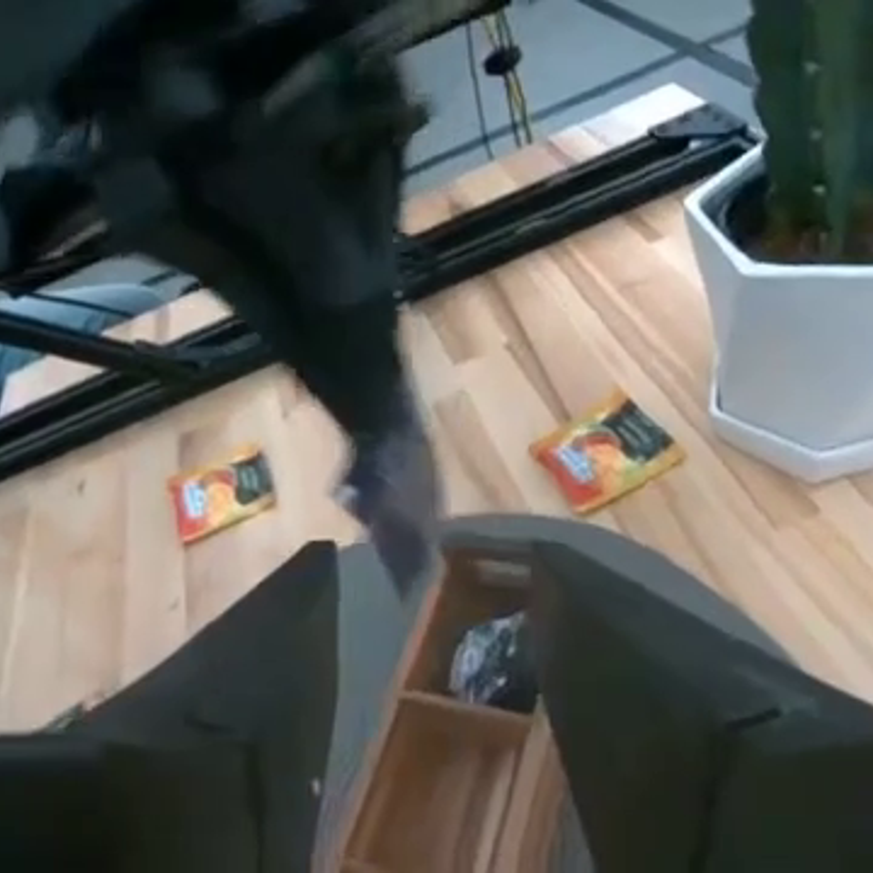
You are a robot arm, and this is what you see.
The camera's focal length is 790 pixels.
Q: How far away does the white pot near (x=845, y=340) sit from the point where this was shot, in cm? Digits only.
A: 36.0
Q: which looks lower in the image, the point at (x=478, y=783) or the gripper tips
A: the point at (x=478, y=783)
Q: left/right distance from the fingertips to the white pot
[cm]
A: right by 21.0
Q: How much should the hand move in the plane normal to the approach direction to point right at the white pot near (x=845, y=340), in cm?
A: right by 21.0 / down by 2.7
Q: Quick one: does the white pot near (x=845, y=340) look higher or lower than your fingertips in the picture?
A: higher
